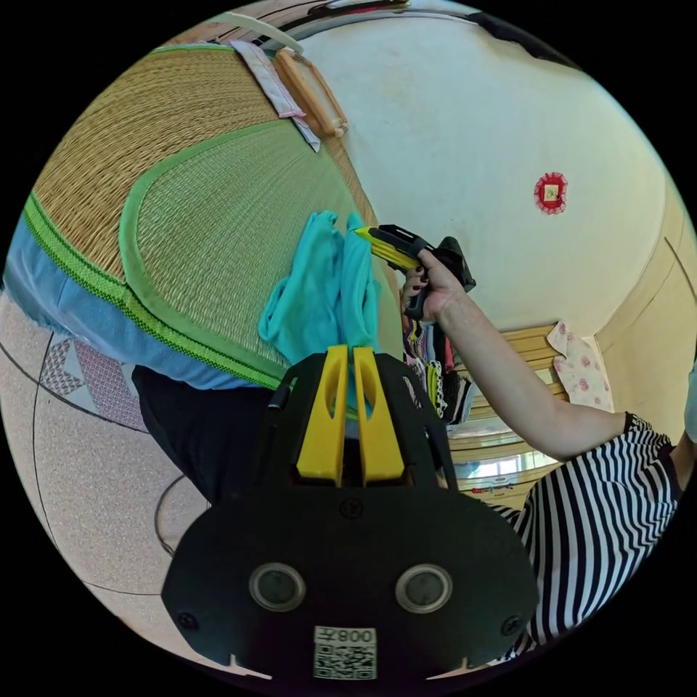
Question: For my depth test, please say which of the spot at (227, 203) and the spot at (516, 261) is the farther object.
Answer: The spot at (516, 261) lies farther out.

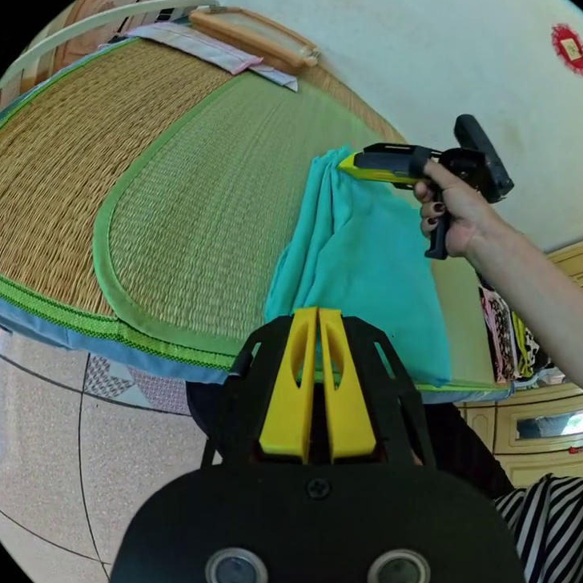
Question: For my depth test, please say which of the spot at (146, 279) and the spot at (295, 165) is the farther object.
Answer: The spot at (295, 165) lies farther out.

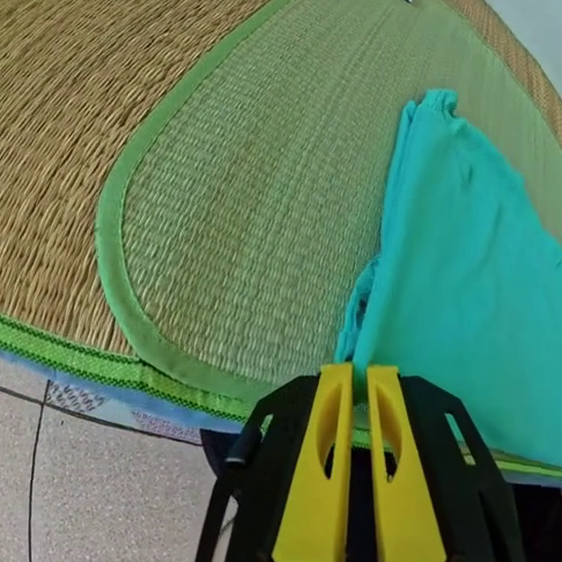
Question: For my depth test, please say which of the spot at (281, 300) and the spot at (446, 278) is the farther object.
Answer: The spot at (446, 278) lies farther out.

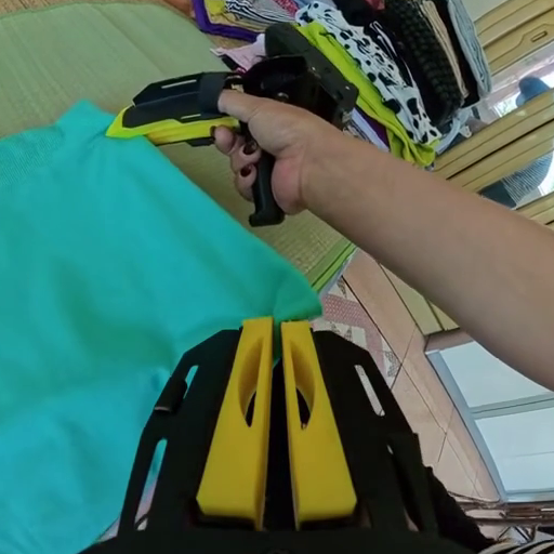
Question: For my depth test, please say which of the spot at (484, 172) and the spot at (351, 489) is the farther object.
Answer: The spot at (484, 172) lies farther out.

